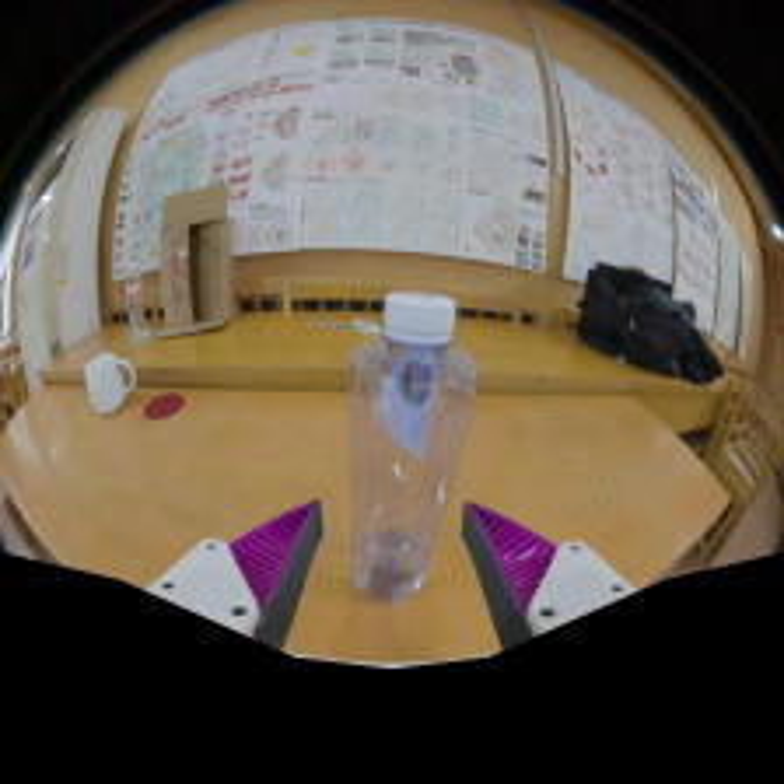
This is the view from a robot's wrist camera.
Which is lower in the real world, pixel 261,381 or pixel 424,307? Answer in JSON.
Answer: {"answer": "pixel 261,381"}
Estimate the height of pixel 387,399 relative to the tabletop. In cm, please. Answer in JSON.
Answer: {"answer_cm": 19.0}
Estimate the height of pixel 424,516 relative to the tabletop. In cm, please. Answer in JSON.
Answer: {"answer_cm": 11.9}
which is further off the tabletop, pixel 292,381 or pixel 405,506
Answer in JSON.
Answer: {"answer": "pixel 405,506"}
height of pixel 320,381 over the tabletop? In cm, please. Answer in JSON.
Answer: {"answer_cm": 2.0}
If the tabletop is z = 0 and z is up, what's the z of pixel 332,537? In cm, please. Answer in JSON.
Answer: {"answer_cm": 0.0}
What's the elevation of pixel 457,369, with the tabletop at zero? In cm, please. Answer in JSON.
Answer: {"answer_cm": 20.3}
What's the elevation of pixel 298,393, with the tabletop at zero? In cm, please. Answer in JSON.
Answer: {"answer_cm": 0.0}
